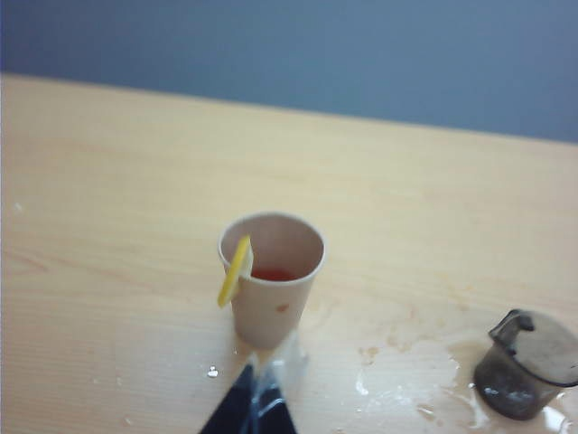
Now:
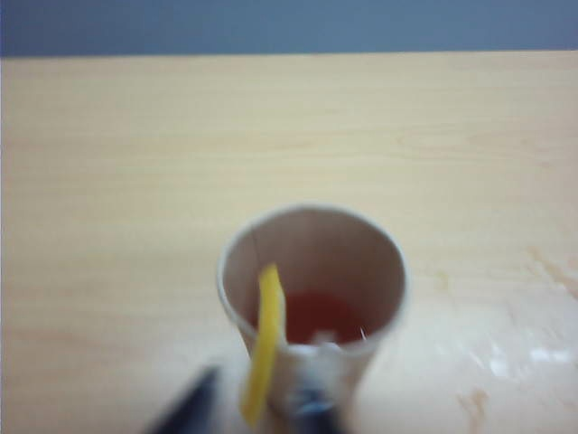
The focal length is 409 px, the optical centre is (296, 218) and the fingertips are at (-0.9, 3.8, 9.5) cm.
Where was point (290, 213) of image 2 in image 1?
[268, 216]
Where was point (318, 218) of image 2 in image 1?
[284, 221]
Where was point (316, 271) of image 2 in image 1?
[280, 254]
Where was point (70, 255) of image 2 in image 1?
[124, 226]
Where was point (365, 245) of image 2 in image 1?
[307, 239]
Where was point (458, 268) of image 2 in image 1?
[384, 276]
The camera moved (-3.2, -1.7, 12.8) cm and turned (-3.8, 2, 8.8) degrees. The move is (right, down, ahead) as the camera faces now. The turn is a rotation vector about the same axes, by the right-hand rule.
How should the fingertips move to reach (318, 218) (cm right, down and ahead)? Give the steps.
In image 1: (284, 221)
Lens distortion: small
With the camera's turn undone = (284, 221) rotated by (3.8, -2, -8.8) degrees = (268, 197)
Shift in x = 268 - 318 = -50 px
Pixels from centre = 268 - 296 = -28 px
Depth = (focal length * move right - pixels from centre * move ahead) / shift = (409 * (-3.2) - (-28) * 12.8) / (-50) = (-1308.8 - (-358.4)) / (-50) = -950.4 / (-50) = 19.0 cm
Right of the camera = (x - centre x) * depth / focal length = (318 - 296) * 19.0 / 409 = 1.0 cm
Down from the camera = (y - centre y) * depth / focal length = (218 - 218) * 19.0 / 409 = 0.0 cm
From the fingertips = (right, down, depth) - fingertips = (1.0, 0.0, 19.0) - (-0.9, 3.8, 9.5) = (1.9, -3.8, 9.5) cm
Between the fingers? no
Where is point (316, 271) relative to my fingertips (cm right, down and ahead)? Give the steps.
In image 1: (280, 254)
Lens distortion: small
With the camera's turn undone = (280, 254) rotated by (3.8, -2, -8.8) degrees = (269, 230)
Shift in x = 269 - 316 = -47 px
Pixels from centre = 269 - 296 = -27 px
Depth = (focal length * move right - pixels from centre * move ahead) / shift = (409 * (-3.2) - (-27) * 12.8) / (-47) = (-1308.8 - (-345.6)) / (-47) = -963.2 / (-47) = 20.5 cm
Right of the camera = (x - centre x) * depth / focal length = (316 - 296) * 20.5 / 409 = 1.0 cm
Down from the camera = (y - centre y) * depth / focal length = (271 - 218) * 20.5 / 409 = 2.7 cm
From the fingertips = (right, down, depth) - fingertips = (1.0, 2.7, 20.5) - (-0.9, 3.8, 9.5) = (1.9, -1.1, 11.0) cm
Between the fingers? no
